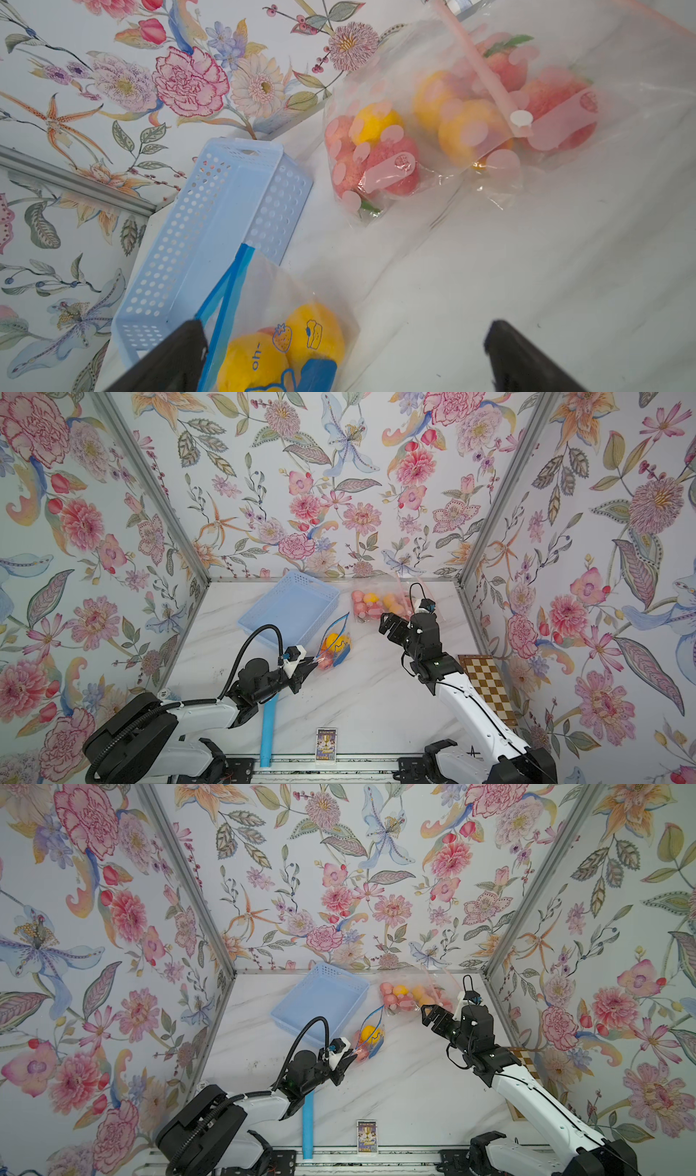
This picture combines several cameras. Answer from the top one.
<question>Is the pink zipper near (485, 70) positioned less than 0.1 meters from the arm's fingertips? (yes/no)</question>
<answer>No</answer>
